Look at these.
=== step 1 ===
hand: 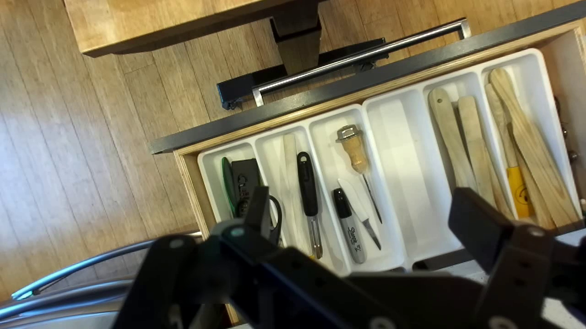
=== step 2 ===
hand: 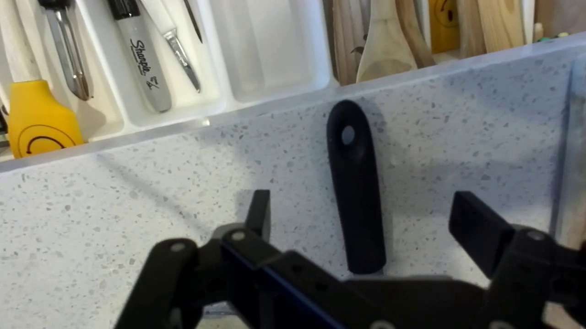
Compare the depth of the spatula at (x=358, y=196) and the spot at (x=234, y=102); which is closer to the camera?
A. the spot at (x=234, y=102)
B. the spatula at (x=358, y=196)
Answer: B. the spatula at (x=358, y=196)
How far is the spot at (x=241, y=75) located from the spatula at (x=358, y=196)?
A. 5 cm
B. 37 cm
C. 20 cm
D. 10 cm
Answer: C. 20 cm
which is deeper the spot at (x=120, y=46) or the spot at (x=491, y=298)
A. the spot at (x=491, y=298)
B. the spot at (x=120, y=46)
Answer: B. the spot at (x=120, y=46)
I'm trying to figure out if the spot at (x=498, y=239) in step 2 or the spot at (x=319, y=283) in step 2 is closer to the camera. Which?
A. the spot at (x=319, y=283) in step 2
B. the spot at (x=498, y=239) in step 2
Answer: A. the spot at (x=319, y=283) in step 2
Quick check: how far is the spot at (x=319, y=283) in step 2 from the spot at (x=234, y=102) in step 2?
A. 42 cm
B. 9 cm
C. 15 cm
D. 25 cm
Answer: D. 25 cm
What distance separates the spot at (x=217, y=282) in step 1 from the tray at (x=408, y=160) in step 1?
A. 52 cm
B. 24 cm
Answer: A. 52 cm
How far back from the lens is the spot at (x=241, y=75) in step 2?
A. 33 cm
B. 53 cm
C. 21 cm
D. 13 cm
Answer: A. 33 cm
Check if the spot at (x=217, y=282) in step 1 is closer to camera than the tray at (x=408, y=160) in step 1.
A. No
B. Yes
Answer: B. Yes
